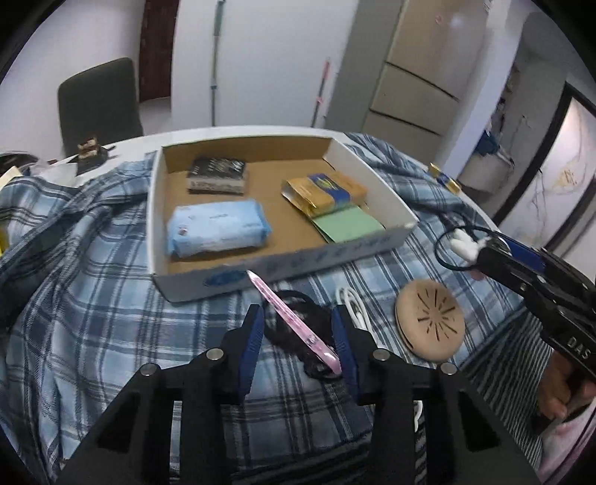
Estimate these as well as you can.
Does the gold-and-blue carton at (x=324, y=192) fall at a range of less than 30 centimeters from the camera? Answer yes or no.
Yes
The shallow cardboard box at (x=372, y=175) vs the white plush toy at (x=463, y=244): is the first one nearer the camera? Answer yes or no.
No
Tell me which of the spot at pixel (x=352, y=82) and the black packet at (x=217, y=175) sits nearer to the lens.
The black packet at (x=217, y=175) is nearer.
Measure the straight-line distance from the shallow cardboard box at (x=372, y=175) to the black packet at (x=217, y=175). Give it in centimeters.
Approximately 18.1 centimeters.
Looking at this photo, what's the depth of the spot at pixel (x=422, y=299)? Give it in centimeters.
18.0 centimeters from the camera.
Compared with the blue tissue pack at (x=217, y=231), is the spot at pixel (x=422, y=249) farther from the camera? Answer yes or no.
Yes
